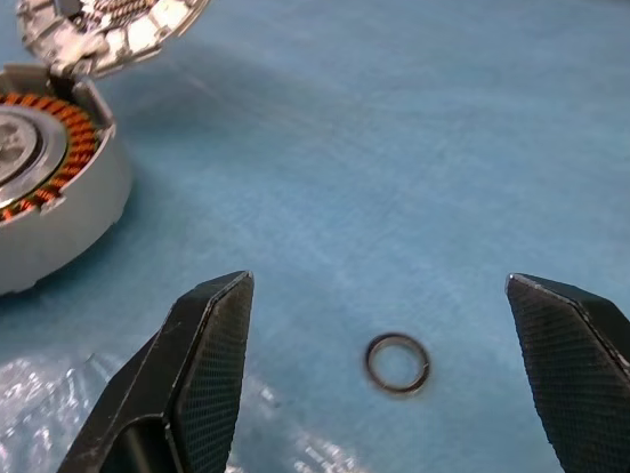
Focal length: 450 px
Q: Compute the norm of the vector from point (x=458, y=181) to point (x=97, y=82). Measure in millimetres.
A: ~185 mm.
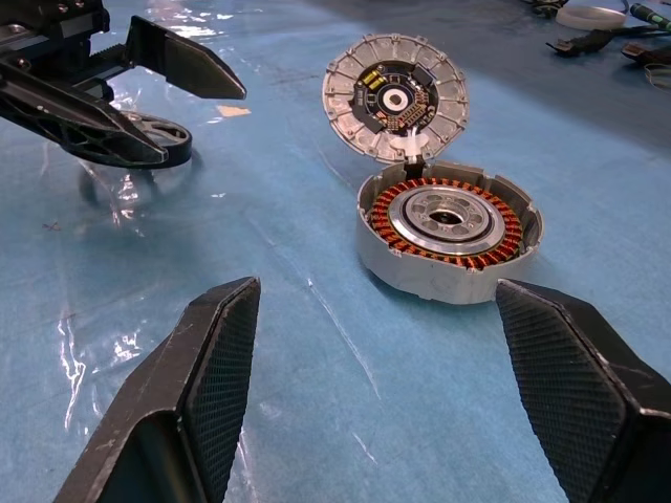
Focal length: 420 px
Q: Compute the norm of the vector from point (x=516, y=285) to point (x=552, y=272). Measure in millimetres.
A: ~149 mm.
